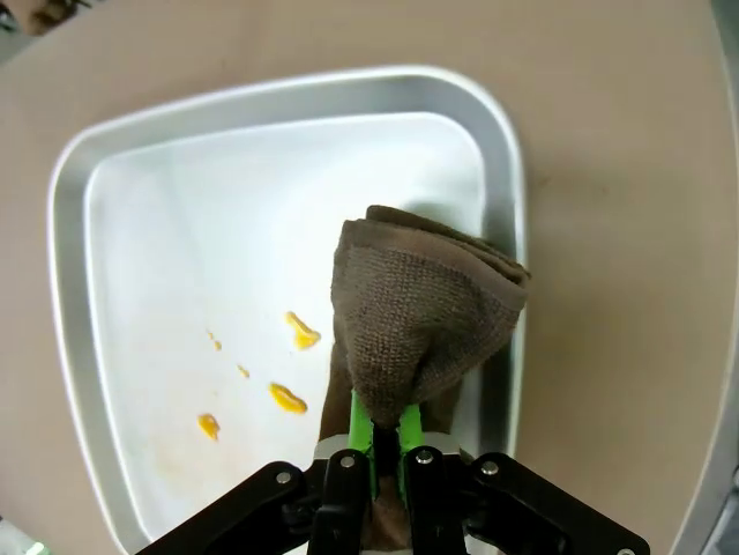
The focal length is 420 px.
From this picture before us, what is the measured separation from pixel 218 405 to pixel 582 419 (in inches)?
8.56

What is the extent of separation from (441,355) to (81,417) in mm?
281

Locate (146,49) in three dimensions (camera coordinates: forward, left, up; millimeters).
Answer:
(230, 155, 163)

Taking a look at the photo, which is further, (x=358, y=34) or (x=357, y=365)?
(x=358, y=34)

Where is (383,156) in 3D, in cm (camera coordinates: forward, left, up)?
(20.8, -0.7, 6.5)

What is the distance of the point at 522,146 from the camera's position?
0.637 ft

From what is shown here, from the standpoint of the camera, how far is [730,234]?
0.17 metres

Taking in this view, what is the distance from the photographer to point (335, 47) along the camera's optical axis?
8.13 inches

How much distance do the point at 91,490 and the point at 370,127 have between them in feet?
1.29

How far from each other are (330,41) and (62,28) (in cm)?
26.6

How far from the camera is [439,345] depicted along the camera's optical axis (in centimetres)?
11.8

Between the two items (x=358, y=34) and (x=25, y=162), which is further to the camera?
(x=25, y=162)

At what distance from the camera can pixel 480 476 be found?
0.09m

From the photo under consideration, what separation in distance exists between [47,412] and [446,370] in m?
0.38

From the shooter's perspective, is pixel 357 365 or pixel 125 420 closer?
pixel 357 365

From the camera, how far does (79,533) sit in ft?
1.08

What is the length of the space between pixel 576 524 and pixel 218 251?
22.0 cm

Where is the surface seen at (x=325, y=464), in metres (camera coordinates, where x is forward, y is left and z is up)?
(0.101, 0.011, -0.046)

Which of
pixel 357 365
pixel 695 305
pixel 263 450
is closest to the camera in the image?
pixel 357 365

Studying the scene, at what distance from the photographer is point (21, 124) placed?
266mm

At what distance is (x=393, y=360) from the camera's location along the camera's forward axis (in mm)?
117

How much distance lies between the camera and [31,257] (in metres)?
0.28

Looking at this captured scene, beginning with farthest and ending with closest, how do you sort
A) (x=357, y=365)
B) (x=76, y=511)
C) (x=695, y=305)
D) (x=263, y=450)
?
(x=76, y=511), (x=263, y=450), (x=695, y=305), (x=357, y=365)
